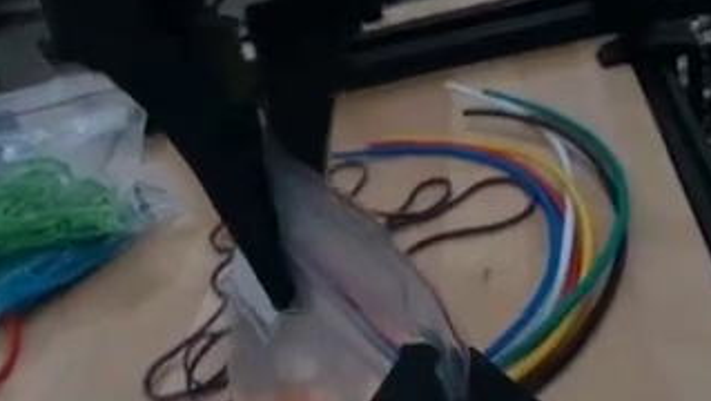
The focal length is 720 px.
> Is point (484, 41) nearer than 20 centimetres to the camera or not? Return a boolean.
False
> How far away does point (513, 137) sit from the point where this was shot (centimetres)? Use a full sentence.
Along the camera's viewing axis, point (513, 137) is 43.6 centimetres out.
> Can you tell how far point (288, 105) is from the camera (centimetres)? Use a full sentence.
Point (288, 105) sits 15.6 centimetres from the camera.
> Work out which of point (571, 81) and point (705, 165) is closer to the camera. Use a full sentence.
Between point (571, 81) and point (705, 165), the one that comes first in depth is point (705, 165).
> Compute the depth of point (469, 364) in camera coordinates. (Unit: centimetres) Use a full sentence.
From where the picture was taken, point (469, 364) is about 9.8 centimetres away.
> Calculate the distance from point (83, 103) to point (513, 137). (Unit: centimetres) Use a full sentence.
The Euclidean distance from point (83, 103) to point (513, 137) measures 30.8 centimetres.
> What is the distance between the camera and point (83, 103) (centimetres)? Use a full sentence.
The z-distance from the camera to point (83, 103) is 53.3 centimetres.
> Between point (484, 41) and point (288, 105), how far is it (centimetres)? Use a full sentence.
Taking depth into account, point (288, 105) and point (484, 41) are 42.2 centimetres apart.
